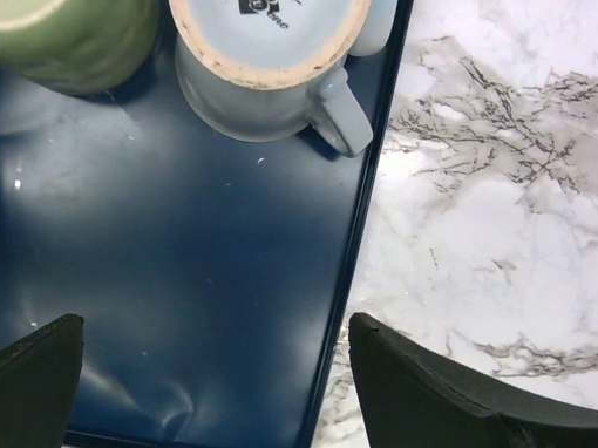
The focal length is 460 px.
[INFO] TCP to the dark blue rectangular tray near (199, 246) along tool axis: 9.2 cm
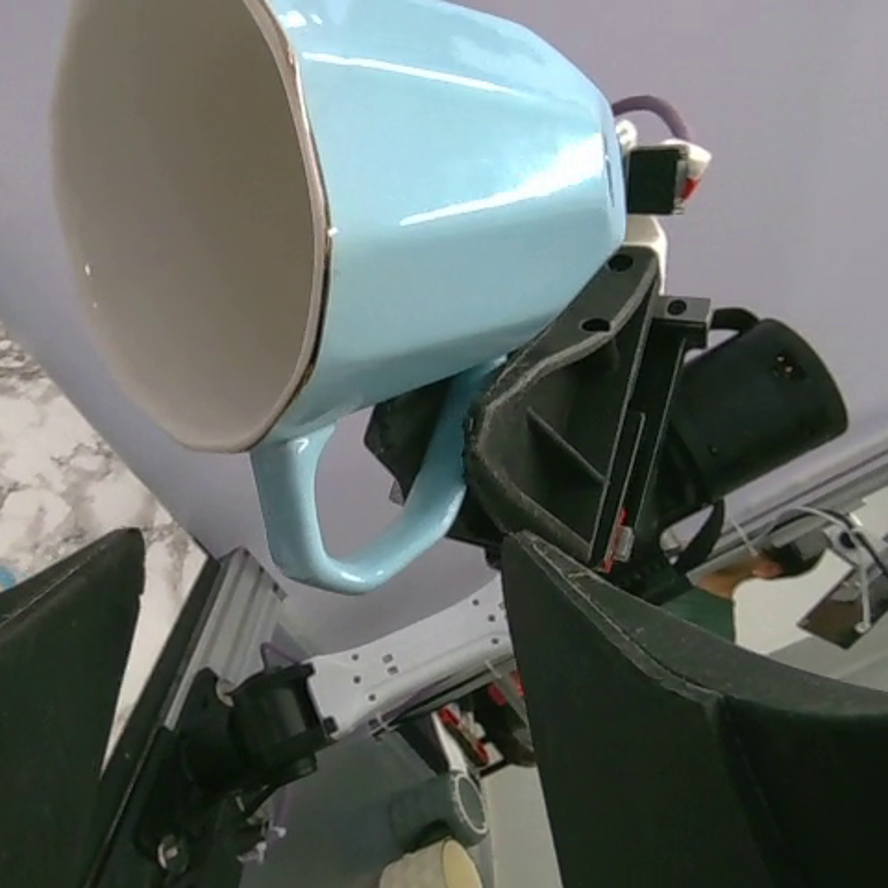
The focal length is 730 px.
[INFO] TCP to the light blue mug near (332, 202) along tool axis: 0.7 cm
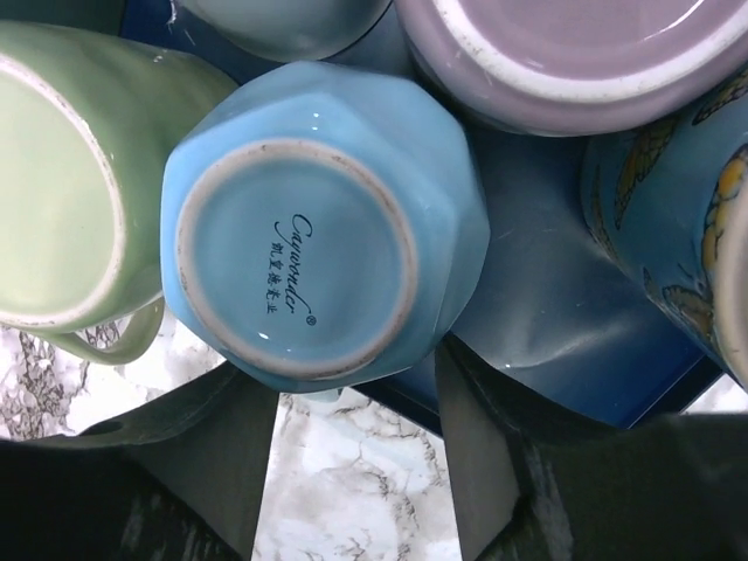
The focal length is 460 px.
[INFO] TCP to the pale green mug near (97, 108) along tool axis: 2.0 cm
